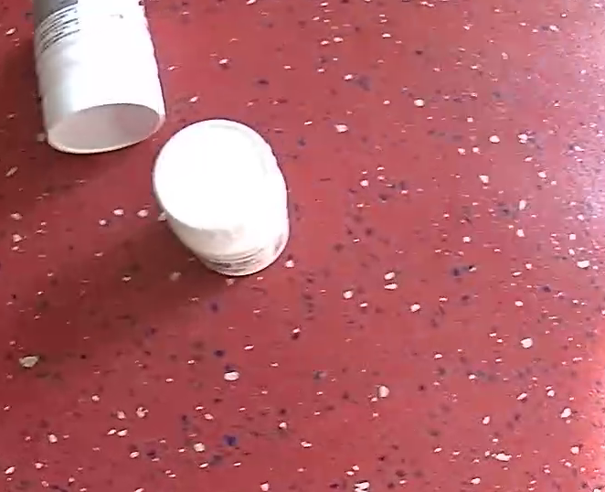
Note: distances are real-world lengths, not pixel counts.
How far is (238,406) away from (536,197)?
0.13 meters

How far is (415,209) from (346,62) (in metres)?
0.06

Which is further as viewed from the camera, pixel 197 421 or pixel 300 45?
pixel 300 45

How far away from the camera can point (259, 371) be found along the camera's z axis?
0.18 m

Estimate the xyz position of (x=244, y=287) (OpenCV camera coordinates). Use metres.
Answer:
(-0.019, 0.014, 0.183)

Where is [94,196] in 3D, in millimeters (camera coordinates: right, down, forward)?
(-72, -20, 190)

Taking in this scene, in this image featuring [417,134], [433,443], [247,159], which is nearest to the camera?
[247,159]

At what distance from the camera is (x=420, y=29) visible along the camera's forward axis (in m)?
0.21

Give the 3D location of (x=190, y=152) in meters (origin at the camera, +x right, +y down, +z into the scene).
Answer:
(-0.026, -0.023, 0.133)

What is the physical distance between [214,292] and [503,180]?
0.11m

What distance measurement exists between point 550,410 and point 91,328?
6.33 inches

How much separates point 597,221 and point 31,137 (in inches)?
8.31

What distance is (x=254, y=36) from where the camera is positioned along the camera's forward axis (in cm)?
20.4

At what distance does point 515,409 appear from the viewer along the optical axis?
177 millimetres

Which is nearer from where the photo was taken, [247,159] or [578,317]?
[247,159]

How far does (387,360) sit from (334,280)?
0.102ft

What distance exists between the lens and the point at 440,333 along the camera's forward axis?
18.1 cm

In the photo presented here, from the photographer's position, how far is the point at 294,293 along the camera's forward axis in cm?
18.3

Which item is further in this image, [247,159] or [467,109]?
[467,109]

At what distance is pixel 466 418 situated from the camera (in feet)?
0.58

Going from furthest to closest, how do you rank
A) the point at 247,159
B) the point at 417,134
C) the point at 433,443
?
1. the point at 417,134
2. the point at 433,443
3. the point at 247,159

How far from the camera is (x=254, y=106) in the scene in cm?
19.8

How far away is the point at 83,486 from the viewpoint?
168 millimetres
